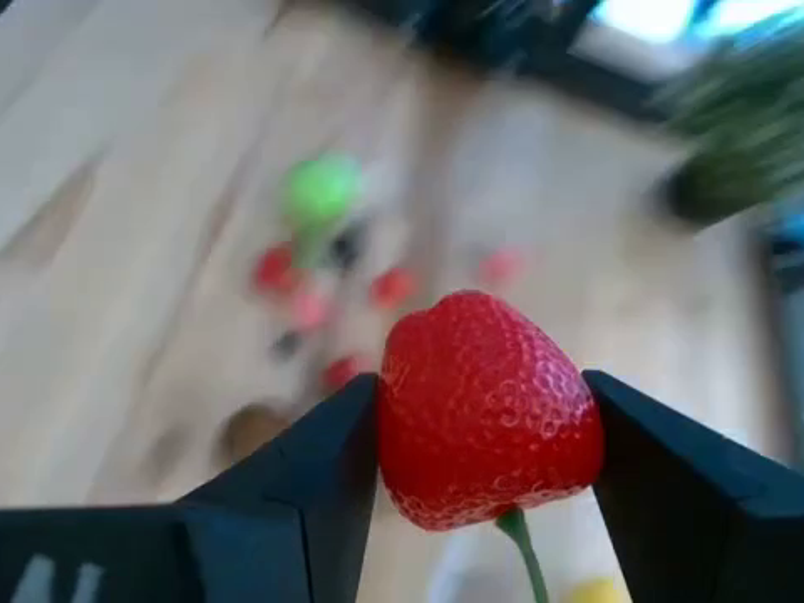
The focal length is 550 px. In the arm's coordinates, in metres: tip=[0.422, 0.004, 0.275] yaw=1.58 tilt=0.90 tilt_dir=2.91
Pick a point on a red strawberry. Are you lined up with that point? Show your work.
Red strawberry: at (479, 411)
Where the gripper would land if lowered straight down: (488, 394)
Offset right in the picture ≈ -0.009 m
Offset up in the picture ≈ -0.010 m
Picture right, in the arm's axes = (cos(yaw), sin(yaw)) = (cos(1.58), sin(1.58)) = (-0.009, 1.000)
Picture up, in the arm's axes = (-sin(yaw), cos(yaw)) = (-1.000, -0.009)
Move = offset right × picture right + offset up × picture up = -0.009 × (-0.009, 1.000) + (-0.010) × (-1.000, -0.009) = (0.010, -0.009) m
Target = tip + move = (0.422, 0.004) + (0.010, -0.009) = (0.432, -0.005) m
Length of the move = √(0.010² + (-0.009)²) = 0.013 m
Lined up (within 0.02 m)? 0.013 < 0.02, so yes
